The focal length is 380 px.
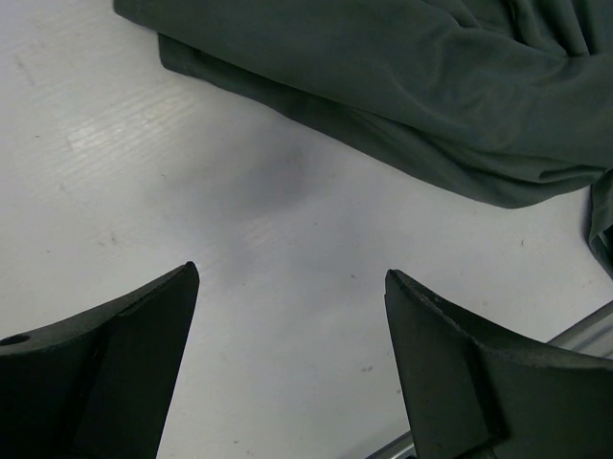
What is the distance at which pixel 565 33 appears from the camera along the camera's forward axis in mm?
253

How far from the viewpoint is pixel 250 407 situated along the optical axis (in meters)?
0.29

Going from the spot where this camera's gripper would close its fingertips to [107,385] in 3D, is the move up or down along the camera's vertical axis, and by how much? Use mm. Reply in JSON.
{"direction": "down", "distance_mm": 17}

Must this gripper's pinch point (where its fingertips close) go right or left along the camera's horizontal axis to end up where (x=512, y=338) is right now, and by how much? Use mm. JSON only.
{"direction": "right", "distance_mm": 51}

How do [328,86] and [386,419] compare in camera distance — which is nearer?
[328,86]

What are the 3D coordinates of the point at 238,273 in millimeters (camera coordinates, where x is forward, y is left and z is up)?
(259, 46, -29)

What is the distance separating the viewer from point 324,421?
1.013 feet

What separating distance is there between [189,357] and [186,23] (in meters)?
0.21

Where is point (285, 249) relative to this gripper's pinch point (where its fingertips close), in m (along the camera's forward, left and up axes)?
(0.113, 0.007, 0.006)

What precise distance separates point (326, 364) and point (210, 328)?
0.316 feet

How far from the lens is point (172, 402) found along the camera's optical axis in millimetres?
272

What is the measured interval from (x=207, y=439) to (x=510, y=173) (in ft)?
0.98

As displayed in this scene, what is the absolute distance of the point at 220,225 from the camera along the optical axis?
0.811 ft

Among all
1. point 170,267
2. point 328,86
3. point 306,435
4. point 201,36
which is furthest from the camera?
point 306,435

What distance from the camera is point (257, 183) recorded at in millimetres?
246

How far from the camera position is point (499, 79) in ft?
0.79

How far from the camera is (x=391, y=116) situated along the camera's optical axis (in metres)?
0.23

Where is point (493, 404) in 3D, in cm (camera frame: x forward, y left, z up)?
(6.4, -3.3, -3.0)

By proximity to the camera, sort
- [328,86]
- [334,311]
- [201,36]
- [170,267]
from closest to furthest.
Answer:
[201,36] → [328,86] → [170,267] → [334,311]

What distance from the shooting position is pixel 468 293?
310 millimetres

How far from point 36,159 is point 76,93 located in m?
0.04

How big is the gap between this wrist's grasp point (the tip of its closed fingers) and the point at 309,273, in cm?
12.3

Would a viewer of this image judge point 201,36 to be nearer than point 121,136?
Yes

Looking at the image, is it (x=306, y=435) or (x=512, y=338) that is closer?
(x=512, y=338)

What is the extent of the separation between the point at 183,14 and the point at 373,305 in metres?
0.23

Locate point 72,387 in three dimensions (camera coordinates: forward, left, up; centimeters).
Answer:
(7.2, 4.5, -3.0)

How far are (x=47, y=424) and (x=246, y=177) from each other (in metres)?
0.19
